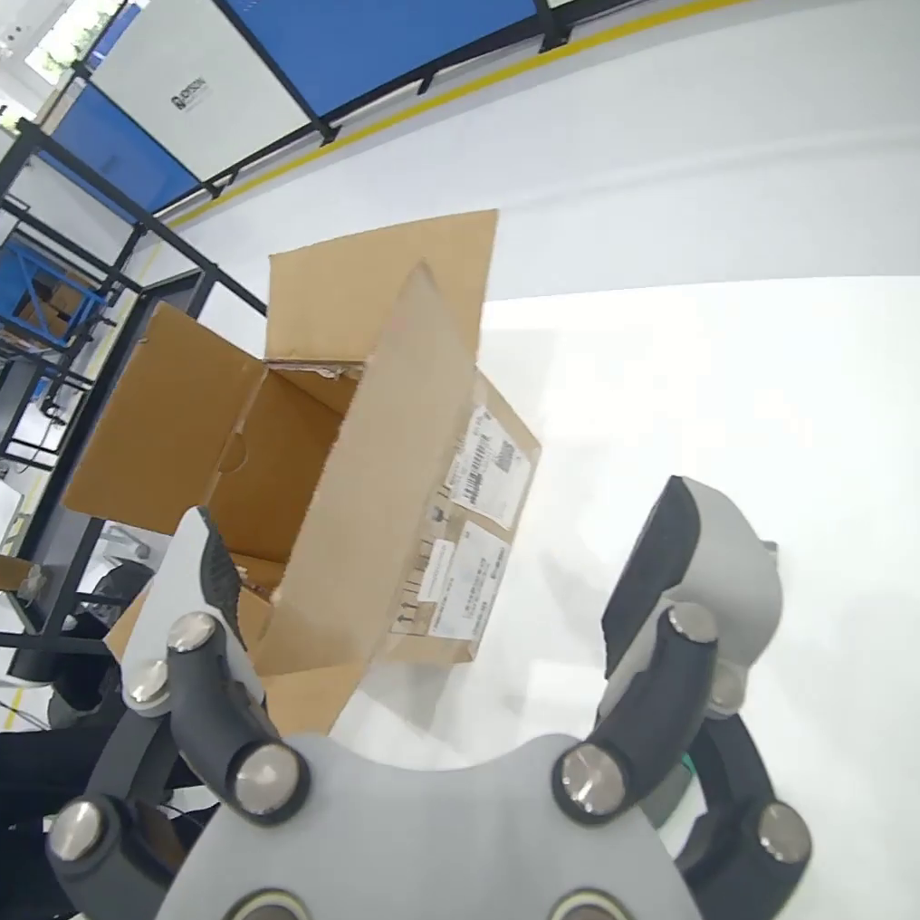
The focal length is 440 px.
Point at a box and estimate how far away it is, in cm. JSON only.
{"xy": [366, 486], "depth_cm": 25.3}
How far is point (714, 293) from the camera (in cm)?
41.9
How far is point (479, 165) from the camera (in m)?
1.768
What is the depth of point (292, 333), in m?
0.478
